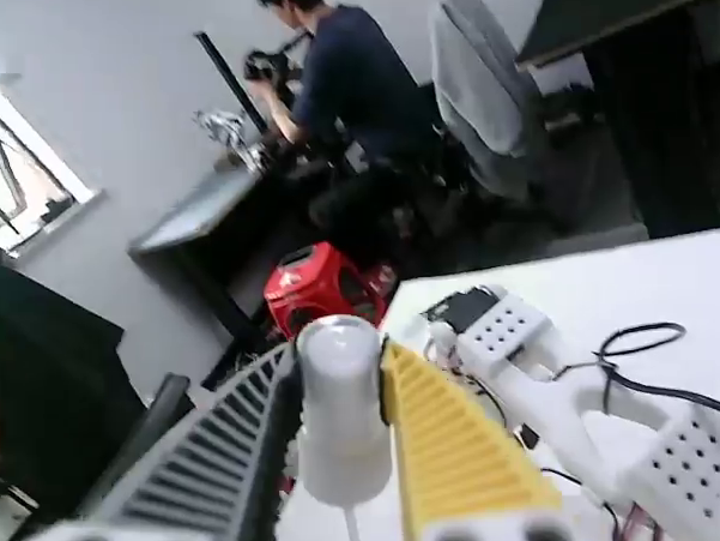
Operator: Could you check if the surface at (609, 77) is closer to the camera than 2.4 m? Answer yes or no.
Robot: Yes.
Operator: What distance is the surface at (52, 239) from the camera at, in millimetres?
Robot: Roughly 2230 mm.
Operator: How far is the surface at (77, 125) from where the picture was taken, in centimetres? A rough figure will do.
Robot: It's 239 cm away.
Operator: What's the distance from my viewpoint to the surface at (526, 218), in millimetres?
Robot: About 2296 mm from the camera.
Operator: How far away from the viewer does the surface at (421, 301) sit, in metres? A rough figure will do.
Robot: Its depth is about 0.88 m.
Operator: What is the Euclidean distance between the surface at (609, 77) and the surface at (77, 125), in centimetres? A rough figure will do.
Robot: They're about 214 cm apart.
